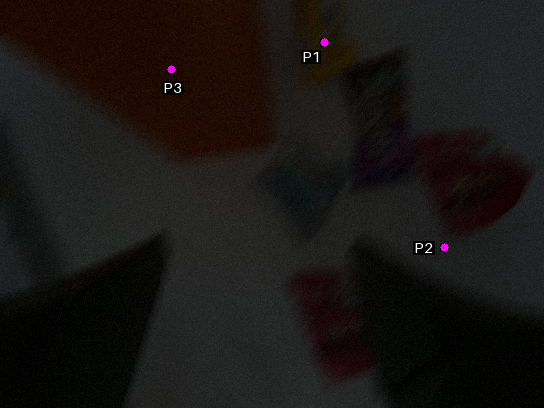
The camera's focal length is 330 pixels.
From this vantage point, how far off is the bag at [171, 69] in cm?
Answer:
22.1 centimeters
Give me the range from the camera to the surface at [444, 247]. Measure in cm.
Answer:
31.3 centimeters
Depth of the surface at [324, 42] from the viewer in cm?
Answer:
33.4 centimeters
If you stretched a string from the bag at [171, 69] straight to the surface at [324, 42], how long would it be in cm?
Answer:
18.1 centimeters
